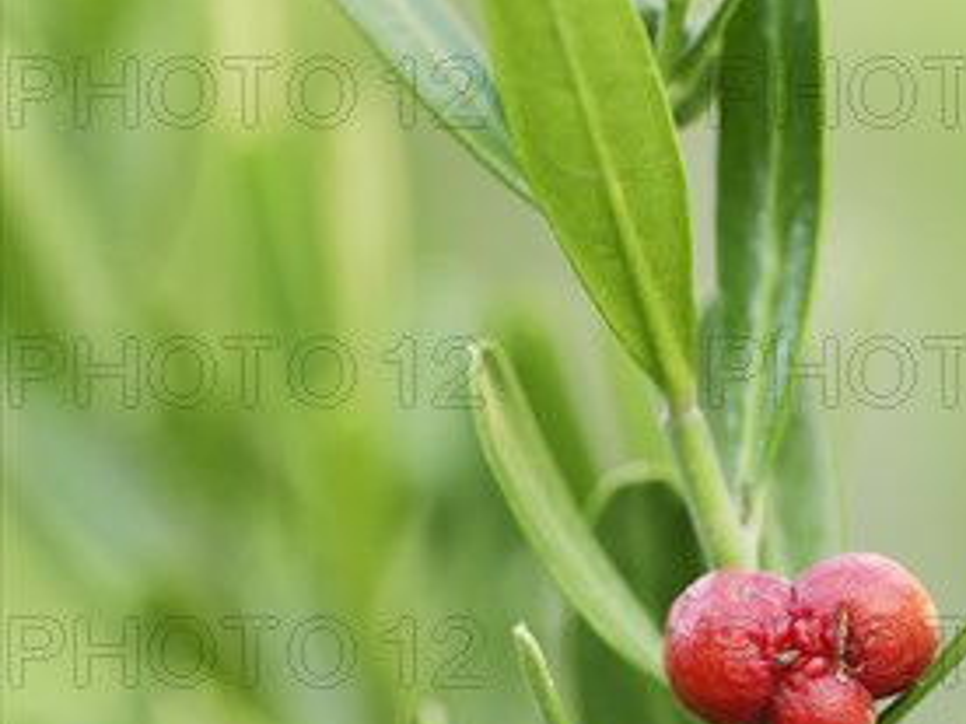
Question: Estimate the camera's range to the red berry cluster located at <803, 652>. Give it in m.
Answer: 0.157 m

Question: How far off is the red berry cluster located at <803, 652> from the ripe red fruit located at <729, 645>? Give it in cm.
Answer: 0.3 cm

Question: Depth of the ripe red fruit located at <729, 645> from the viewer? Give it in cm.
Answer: 15.8 cm

